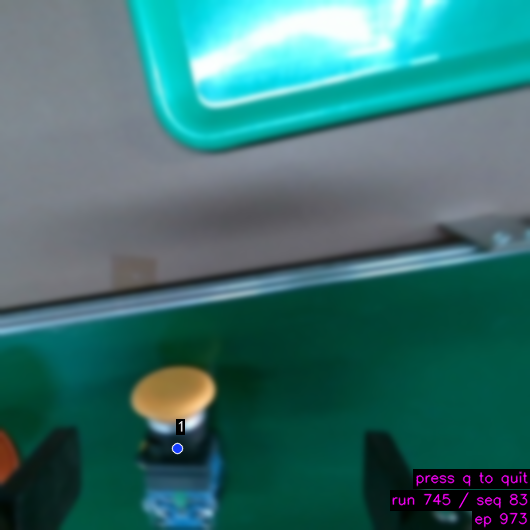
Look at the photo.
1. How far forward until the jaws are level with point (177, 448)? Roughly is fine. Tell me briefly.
58 mm forward.
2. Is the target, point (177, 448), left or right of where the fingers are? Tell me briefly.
Left, I think.
